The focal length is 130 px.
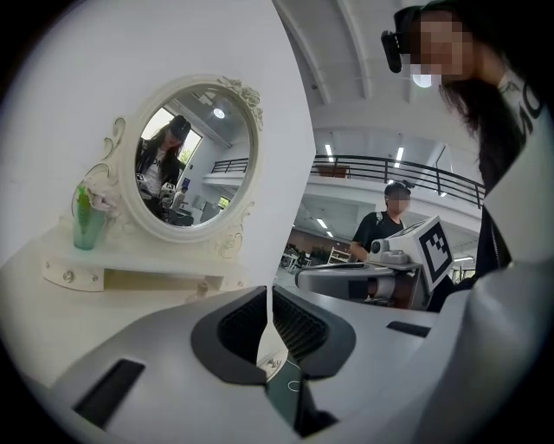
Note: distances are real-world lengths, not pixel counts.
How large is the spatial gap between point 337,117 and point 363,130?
40.35 inches

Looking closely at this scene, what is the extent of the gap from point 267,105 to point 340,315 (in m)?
0.813

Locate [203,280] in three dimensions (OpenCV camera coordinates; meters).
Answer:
(-0.292, 0.239, 0.466)

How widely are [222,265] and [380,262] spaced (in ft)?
1.962

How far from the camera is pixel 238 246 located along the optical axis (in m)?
0.627

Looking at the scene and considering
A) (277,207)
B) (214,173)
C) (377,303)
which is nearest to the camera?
(377,303)

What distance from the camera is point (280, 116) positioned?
0.648 meters

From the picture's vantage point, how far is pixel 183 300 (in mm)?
313

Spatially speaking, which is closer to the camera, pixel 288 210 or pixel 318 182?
pixel 288 210

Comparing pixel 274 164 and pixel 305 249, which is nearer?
pixel 274 164

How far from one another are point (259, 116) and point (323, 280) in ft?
2.268

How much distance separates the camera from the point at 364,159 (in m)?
3.170

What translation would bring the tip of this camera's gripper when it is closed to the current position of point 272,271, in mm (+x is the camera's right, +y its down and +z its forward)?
(-37, 360, 924)

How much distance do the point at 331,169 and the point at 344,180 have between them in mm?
658

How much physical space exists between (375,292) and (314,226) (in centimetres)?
533.5

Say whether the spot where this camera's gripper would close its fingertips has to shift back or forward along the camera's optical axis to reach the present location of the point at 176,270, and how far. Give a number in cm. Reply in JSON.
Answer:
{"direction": "forward", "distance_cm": 19.8}

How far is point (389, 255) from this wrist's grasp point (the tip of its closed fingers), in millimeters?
125

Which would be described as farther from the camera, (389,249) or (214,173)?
(214,173)

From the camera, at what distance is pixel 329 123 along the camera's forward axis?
3777 mm

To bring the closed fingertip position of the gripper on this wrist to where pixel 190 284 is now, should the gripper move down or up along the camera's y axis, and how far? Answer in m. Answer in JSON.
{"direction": "down", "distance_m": 0.179}

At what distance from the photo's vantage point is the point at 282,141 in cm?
73.2

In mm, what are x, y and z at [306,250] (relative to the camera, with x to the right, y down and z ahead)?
(1356, 1240, 5523)

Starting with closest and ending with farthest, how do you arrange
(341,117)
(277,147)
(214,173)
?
(214,173) < (277,147) < (341,117)

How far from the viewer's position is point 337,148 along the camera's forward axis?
471.5 cm

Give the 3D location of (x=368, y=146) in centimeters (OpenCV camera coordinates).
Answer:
(356.0, -287.7, 399.5)

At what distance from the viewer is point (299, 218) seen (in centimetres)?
512.1

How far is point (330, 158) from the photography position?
357.1 cm
